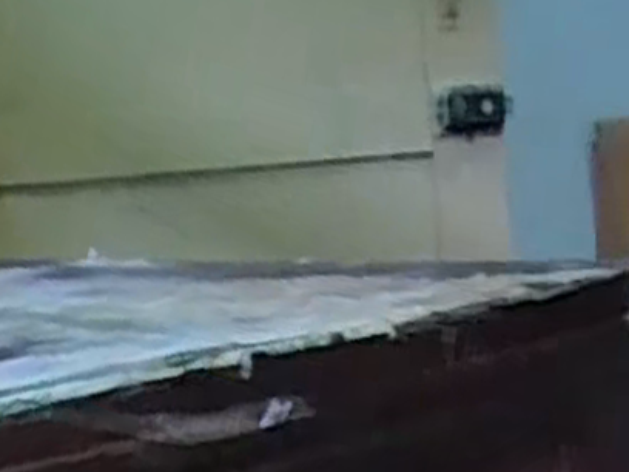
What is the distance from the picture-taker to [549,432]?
52.7cm

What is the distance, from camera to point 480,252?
2321mm

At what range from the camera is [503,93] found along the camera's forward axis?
6.002 feet

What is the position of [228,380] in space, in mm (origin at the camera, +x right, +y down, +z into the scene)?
(-28, 47, 393)

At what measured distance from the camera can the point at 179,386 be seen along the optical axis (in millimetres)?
378

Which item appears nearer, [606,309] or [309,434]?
[309,434]

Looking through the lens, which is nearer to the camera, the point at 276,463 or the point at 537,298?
the point at 276,463

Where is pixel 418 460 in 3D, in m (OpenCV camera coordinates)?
(0.039, 0.085, 0.467)

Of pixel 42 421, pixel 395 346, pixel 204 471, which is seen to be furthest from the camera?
pixel 395 346

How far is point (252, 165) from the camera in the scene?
1.852m

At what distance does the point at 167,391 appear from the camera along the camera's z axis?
37.4 cm

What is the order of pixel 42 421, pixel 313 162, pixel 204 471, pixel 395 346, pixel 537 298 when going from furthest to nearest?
pixel 313 162 > pixel 537 298 > pixel 395 346 > pixel 204 471 > pixel 42 421

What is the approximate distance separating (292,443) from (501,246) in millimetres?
2026

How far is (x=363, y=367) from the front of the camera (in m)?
0.433

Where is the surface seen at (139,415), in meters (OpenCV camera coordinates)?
(-0.053, 0.055, 0.367)

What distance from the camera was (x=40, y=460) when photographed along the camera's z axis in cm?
34.6

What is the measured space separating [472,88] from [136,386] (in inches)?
58.42

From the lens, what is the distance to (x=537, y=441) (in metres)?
0.524

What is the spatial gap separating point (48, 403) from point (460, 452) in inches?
7.73

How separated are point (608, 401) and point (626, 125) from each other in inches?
78.19

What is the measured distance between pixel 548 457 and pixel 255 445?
179 mm

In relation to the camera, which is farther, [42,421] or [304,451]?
[304,451]

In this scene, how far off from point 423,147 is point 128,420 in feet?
5.088
